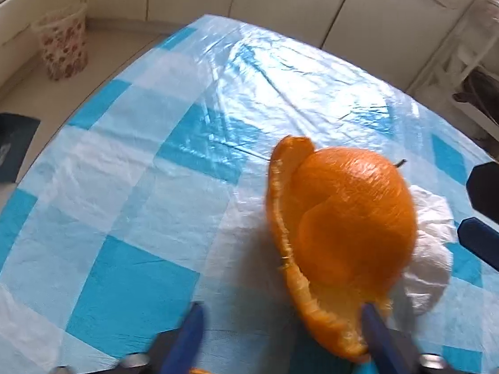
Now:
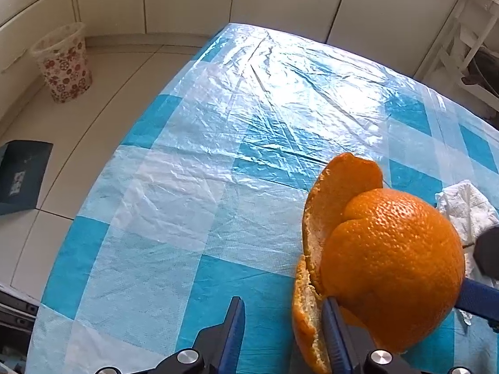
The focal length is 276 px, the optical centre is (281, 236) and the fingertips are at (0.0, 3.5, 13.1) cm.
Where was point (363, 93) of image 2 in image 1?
[322, 90]
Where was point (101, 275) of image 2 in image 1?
[22, 244]
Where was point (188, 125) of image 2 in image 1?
[128, 109]
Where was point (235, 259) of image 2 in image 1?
[136, 243]
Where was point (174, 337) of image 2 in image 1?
[69, 311]
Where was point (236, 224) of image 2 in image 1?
[145, 208]
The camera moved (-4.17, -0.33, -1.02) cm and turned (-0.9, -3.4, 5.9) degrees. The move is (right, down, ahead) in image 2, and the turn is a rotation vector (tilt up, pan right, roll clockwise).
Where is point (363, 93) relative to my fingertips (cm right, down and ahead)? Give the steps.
In image 1: (322, 90)
Lens distortion: too large to triangulate
Depth: about 23.1 cm
Right of the camera: about 7.9 cm
Down from the camera: about -13.6 cm
Offset = (right, down, depth) - fingertips = (7.9, -13.6, 23.1) - (0.0, 3.5, 13.1) = (7.9, -17.1, 10.0) cm
Between the fingers? no
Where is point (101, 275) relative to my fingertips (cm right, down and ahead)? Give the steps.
In image 1: (22, 244)
Lens distortion: too large to triangulate
Depth: about 11.9 cm
Right of the camera: about -9.3 cm
Down from the camera: about 2.0 cm
Offset = (right, down, depth) - fingertips = (-9.3, 2.0, 11.9) - (0.0, 3.5, 13.1) = (-9.3, -1.5, -1.2) cm
Between the fingers? no
